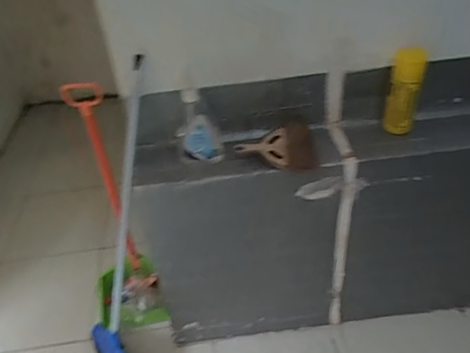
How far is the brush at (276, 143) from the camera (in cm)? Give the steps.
Edge pixels: (236, 152), (306, 124)
Physical size parallel to the image plane ~ 17.4 cm
Size in the image = sqrt((306 - 236)**2 + (152 - 124)**2) = 75 px
Focal length ~ 430 px
Depth = focal length * physical size / size in the image = 430 * 17.4 / 75 = 99.8 cm
